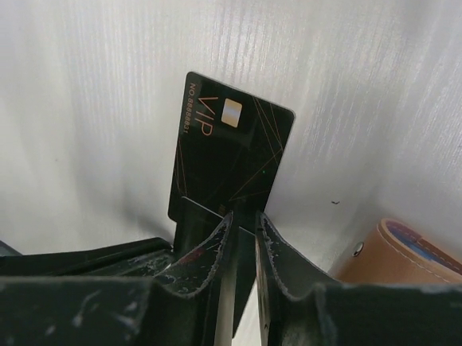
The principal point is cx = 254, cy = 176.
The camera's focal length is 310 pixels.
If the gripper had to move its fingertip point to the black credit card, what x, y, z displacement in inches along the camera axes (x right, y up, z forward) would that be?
(-0.2, 1.6, -0.4)

